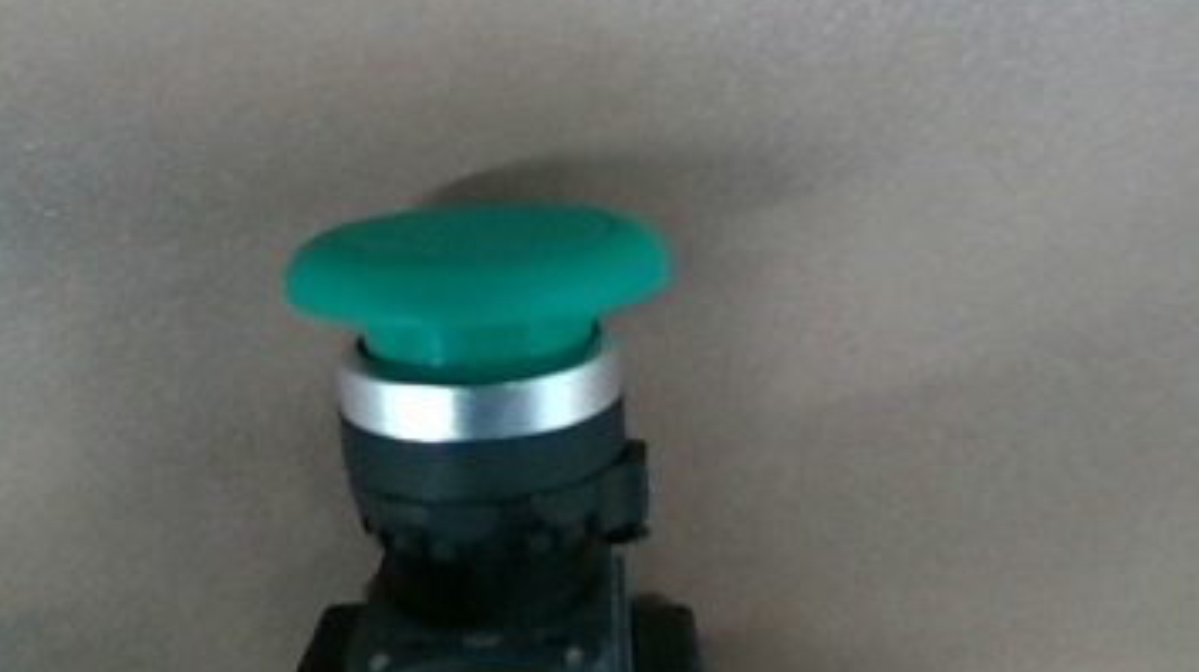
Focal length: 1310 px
What's the biggest dimension of the button?

4 cm.

how far away is the button from the camera in this shot

12 cm.

